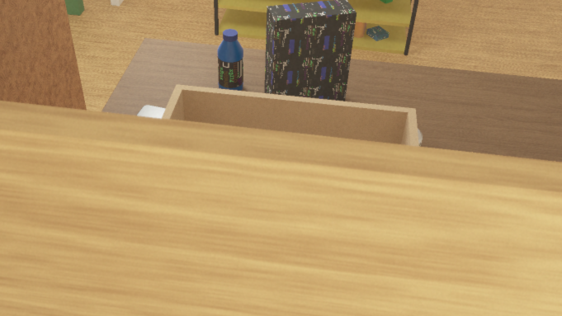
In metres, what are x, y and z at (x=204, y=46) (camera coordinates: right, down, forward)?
(-0.182, -0.265, 1.449)

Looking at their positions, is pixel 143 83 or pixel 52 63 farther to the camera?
pixel 52 63

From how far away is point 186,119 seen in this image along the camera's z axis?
105.7cm

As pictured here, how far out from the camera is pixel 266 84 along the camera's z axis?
4.139 feet

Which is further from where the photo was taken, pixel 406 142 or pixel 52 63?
pixel 52 63

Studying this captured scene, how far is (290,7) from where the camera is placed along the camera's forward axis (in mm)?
1159

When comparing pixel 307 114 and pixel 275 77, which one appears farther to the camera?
pixel 275 77

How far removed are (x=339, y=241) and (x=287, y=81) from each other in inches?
37.25

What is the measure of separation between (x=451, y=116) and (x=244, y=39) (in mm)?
1737

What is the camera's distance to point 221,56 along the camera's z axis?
125.2 cm

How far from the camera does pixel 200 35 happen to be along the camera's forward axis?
9.415 ft

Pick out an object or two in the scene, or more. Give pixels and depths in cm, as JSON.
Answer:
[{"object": "box", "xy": [309, 49], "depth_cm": 117.8}, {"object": "bottle", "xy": [230, 62], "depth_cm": 125.4}]

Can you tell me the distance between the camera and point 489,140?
1222mm

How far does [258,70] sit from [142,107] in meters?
0.285

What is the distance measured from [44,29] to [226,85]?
1.439ft

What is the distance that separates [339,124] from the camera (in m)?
1.025

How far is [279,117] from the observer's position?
40.59 inches

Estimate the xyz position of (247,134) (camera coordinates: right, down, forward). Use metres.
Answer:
(-0.015, -0.011, 0.272)
